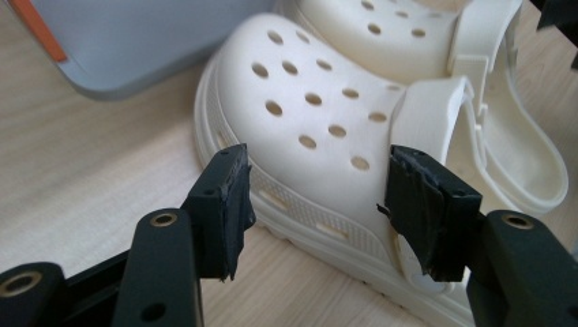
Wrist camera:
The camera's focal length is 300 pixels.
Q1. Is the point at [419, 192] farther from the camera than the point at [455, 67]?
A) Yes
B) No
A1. B

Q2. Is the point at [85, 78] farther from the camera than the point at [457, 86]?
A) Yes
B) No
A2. A

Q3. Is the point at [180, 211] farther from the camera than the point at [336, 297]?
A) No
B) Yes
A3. A

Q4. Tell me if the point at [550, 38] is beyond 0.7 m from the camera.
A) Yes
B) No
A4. B

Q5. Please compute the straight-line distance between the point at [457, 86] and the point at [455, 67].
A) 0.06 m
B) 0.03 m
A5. B

